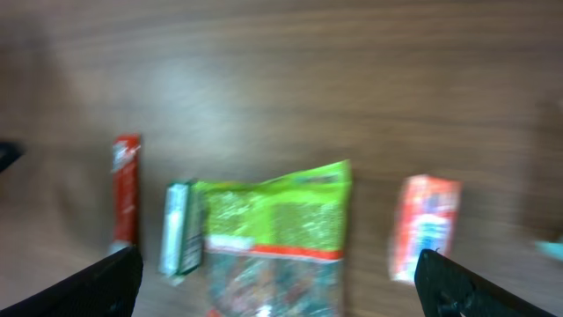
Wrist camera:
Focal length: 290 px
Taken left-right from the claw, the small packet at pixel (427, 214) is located 10 cm right.
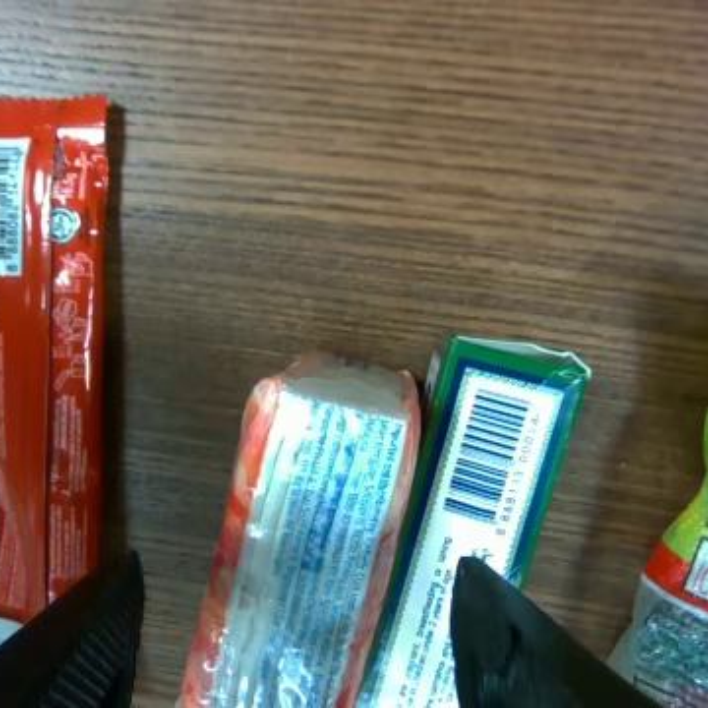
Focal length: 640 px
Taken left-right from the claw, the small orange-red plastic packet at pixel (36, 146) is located 6 cm left.
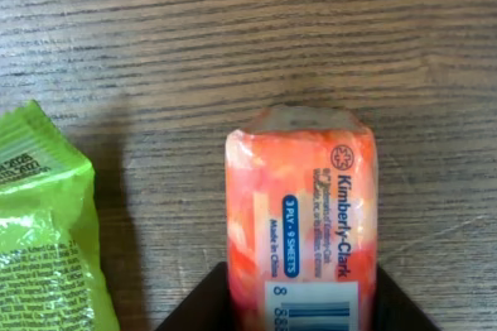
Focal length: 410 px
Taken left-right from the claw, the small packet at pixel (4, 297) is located 8 cm left.
